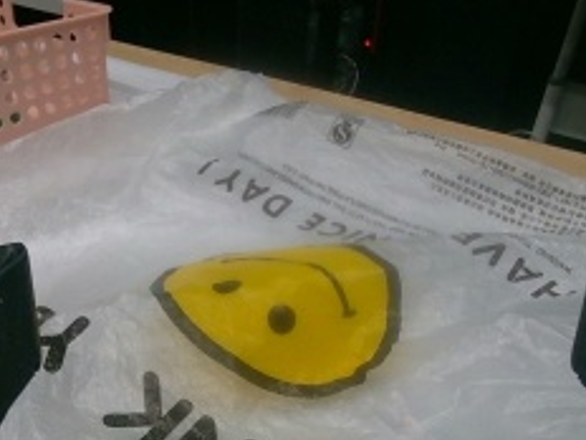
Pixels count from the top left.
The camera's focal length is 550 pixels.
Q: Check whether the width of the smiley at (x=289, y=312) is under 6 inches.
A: yep
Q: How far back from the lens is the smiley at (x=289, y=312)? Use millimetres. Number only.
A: 226
